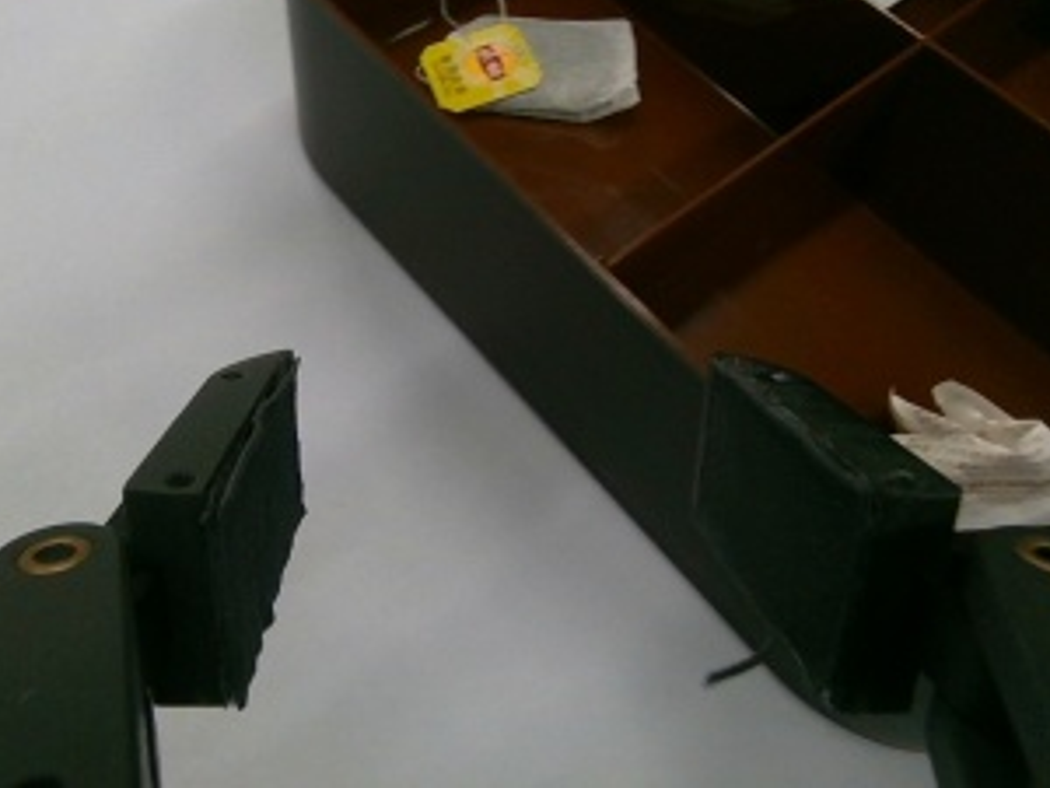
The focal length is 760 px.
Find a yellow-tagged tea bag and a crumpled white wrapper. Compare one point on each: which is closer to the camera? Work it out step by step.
Yellow-tagged tea bag: at (533, 64), depth ≈ 23.1 cm
Crumpled white wrapper: at (1009, 460), depth ≈ 16.0 cm
Depths: 16.0 < 23.1
Closer to the camera: crumpled white wrapper
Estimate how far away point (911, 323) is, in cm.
20.9
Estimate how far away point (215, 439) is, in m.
0.075
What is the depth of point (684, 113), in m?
0.237
